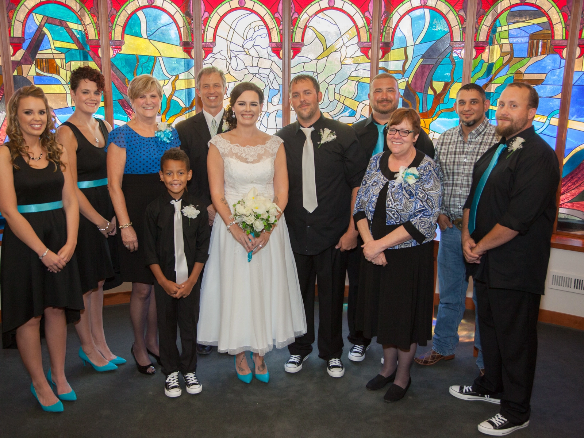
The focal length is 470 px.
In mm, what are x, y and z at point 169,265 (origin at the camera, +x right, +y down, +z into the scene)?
(-784, 298, 2969)

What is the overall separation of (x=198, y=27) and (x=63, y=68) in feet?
4.56

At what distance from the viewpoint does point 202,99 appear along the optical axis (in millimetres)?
3506

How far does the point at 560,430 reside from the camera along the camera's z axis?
277 centimetres

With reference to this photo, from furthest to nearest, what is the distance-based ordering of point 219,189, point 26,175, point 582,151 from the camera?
point 582,151
point 219,189
point 26,175

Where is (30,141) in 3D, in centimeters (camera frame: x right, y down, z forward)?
(-151, -45, 265)

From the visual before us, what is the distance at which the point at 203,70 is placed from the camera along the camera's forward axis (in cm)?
347

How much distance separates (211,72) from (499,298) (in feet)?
8.06

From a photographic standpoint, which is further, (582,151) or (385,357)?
(582,151)

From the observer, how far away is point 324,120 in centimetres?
332

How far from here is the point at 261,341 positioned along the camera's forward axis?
309cm

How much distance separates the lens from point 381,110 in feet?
11.4

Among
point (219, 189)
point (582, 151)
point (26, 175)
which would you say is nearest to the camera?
point (26, 175)

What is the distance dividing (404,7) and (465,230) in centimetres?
293

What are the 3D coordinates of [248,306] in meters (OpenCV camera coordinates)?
(-0.29, 0.57, 3.04)

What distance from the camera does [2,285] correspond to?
2.61 meters

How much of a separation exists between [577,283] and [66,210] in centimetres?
425

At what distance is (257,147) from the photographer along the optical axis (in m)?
3.07

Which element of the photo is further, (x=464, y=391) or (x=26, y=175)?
(x=464, y=391)

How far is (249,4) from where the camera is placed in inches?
194

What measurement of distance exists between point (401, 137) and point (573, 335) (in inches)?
110

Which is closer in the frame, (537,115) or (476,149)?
(476,149)

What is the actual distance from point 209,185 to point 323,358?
1.54 metres
